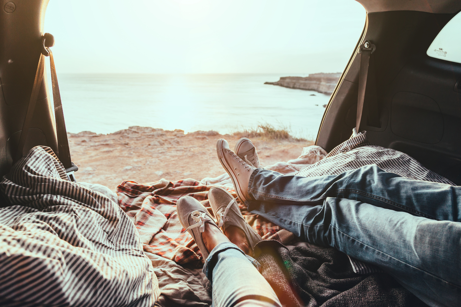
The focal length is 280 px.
Q1. Say whether the surface at (392, 232) is located less than 840 mm from the camera that shot this.
A) Yes
B) No
A1. A) Yes

Q2. Say whether the surface at (418, 231) is located less than 1000 mm from the camera that shot this.
A) No
B) Yes
A2. B) Yes

Q3. Say whether the tan suede shoe at (235, 169) is located less than 3000 mm from the camera that shot this.
A) No
B) Yes
A3. B) Yes

Q4. Say whether the surface at (398, 189) is located less than 400 mm from the camera that shot this.
A) No
B) Yes
A4. A) No

Q5. Say whether the surface at (399, 134) is located less than 700 mm from the camera that shot this.
A) No
B) Yes
A5. A) No

Q6. How far does the surface at (399, 134) sit from the tan suede shoe at (235, 169)?
A) 219 mm
B) 698 mm
C) 322 mm
D) 474 mm
A6. B) 698 mm

